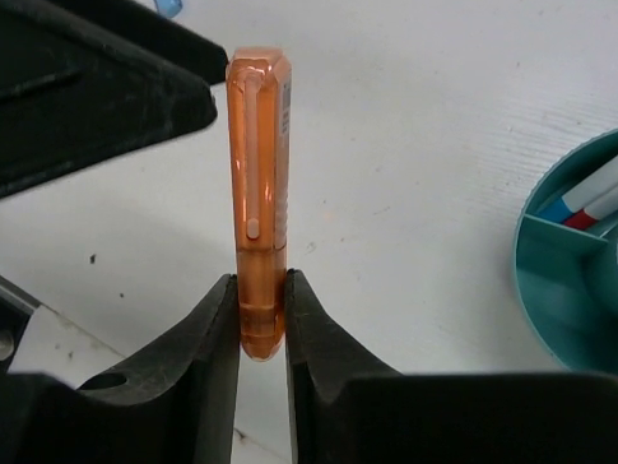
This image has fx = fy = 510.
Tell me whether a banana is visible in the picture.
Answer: No, there is no banana in view.
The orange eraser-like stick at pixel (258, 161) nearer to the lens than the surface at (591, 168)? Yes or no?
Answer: yes
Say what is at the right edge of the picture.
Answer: It is a round teal container with compartments, with pens or markers in it.
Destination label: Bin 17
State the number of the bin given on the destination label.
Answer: Bin 17
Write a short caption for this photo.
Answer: Gripper holding an orange stick-like object
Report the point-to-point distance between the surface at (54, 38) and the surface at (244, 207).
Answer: 6.0 cm
